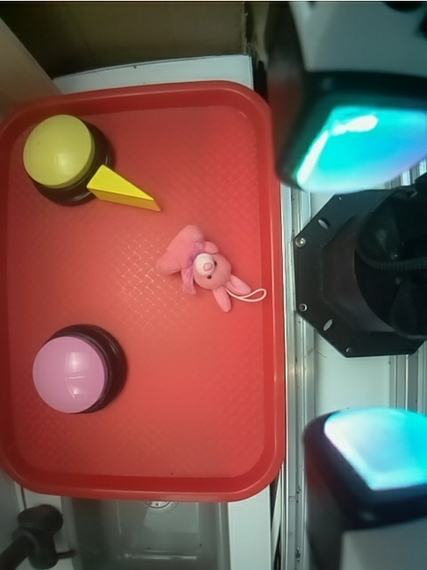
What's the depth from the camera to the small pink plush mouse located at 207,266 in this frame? About 25.4 centimeters
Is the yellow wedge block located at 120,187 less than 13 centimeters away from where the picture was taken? Nope
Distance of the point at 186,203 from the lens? About 28.7 centimeters
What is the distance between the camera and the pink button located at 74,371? About 25.5 centimeters
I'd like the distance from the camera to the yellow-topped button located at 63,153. About 25.7 centimeters
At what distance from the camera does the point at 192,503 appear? About 28.1 centimeters
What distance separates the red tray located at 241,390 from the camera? About 28.0 centimeters
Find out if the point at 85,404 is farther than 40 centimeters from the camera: Nope
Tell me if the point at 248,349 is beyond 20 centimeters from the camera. Yep
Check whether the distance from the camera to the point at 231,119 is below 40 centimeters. Yep
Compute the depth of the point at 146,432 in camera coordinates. About 28.4 centimeters
